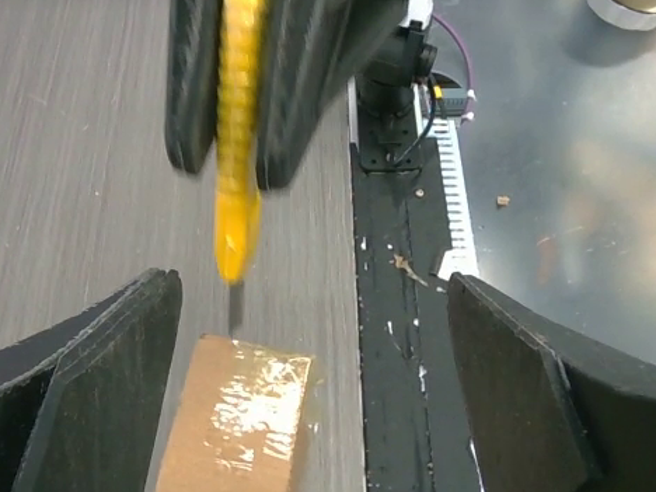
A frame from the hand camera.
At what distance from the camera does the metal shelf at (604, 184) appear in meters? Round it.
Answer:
It's about 0.63 m away.
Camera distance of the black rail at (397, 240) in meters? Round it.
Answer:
Roughly 0.60 m.
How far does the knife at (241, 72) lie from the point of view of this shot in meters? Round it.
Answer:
Estimated at 0.11 m.
